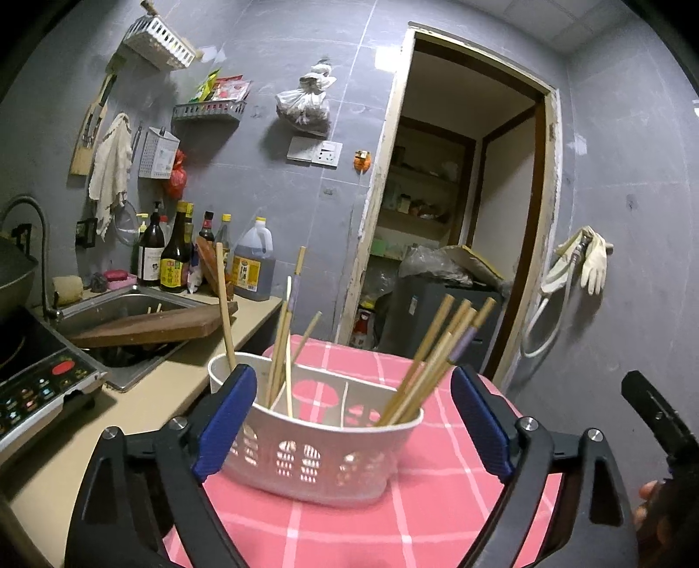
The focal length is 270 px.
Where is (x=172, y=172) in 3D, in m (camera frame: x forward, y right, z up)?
(0.697, -0.611, 0.419)

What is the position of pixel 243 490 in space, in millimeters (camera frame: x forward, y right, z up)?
(201, -108, -198)

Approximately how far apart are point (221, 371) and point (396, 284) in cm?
153.0

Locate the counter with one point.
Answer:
(88, 437)

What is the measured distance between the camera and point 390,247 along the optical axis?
6.993ft

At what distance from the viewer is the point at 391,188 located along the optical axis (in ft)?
6.72

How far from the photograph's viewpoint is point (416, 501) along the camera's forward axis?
0.23 meters

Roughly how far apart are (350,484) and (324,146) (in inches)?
34.48

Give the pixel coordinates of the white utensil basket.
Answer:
(315, 455)

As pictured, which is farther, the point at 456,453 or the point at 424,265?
the point at 424,265

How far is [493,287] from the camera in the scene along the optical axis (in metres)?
1.35

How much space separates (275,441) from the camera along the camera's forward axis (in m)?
0.18

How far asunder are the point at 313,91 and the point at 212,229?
577 mm

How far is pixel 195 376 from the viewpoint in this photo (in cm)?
35.4

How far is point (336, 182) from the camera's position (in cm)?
81.2

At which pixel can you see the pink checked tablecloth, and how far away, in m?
[437,503], 0.225 m

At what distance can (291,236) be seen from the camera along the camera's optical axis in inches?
33.23

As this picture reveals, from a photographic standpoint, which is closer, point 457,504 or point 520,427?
point 520,427

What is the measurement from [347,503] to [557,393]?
0.97m

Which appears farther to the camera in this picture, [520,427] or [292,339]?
[292,339]
